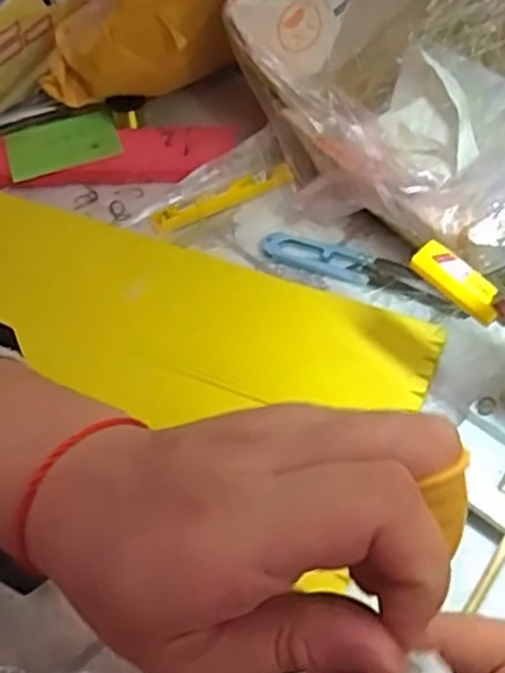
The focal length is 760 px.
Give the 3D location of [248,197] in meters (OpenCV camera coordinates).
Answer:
(-0.002, -0.093, 0.510)

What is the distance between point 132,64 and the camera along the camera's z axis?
1.670ft

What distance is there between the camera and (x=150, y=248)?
1.554 ft

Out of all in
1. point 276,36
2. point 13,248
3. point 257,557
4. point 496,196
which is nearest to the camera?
point 257,557

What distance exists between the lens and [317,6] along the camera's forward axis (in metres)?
0.438

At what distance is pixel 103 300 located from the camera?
0.459 m

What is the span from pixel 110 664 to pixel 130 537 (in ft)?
0.589

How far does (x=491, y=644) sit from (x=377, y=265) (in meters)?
0.300

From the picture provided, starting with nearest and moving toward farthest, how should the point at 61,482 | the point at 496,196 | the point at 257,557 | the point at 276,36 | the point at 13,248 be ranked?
the point at 257,557 → the point at 61,482 → the point at 496,196 → the point at 276,36 → the point at 13,248

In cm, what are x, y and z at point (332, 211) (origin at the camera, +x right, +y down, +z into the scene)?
(4.8, -7.5, 45.4)

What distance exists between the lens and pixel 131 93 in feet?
1.760

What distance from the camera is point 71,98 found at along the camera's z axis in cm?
56.2

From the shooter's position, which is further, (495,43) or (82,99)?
(82,99)

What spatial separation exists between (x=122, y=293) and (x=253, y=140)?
0.455 feet

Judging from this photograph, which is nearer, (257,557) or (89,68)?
(257,557)

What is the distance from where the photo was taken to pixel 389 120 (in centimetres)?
44.6

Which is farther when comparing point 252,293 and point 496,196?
point 252,293

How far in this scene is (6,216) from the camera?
504 mm

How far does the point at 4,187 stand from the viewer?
1.753 feet

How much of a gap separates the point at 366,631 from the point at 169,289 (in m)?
0.308

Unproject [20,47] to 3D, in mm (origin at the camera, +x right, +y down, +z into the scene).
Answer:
(-166, -208, 556)

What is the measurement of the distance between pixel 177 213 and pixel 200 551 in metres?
0.352

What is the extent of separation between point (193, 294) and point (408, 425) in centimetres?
28.6
